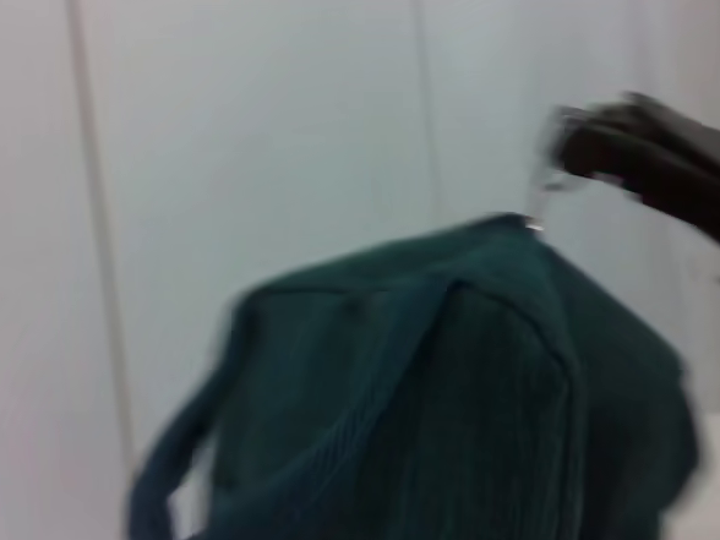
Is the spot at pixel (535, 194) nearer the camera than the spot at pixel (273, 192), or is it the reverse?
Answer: The spot at pixel (273, 192)
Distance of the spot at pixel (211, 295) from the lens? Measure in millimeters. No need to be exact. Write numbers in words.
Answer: Five hundred thirty-three millimetres
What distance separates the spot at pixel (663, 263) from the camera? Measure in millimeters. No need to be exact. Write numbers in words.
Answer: One thousand one hundred sixty-four millimetres
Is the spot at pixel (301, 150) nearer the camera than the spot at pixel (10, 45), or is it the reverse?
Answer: The spot at pixel (10, 45)
